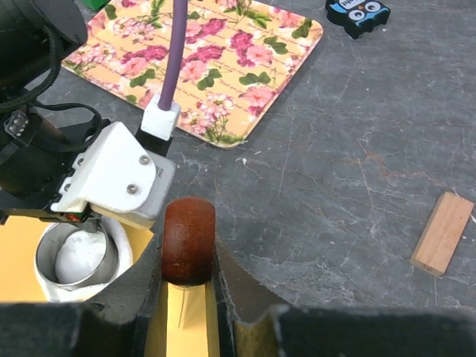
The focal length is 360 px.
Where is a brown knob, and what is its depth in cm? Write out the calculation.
Pixel: (189, 216)
Edge pixels: (187, 286), (189, 197)
Apparent span = √((189 − 187)² + (286 − 197)²) = 89 px
Actual span ≈ 2.6 cm
Distance from the camera = focal length × actual span ÷ apparent span = 360 × 2.6 ÷ 89 = 10.5 cm
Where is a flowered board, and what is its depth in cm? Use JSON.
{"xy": [253, 40], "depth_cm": 45.2}
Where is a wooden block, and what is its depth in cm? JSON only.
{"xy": [437, 243], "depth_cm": 30.6}
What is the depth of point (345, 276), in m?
0.320
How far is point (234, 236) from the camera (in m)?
0.352
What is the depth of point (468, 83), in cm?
38.4
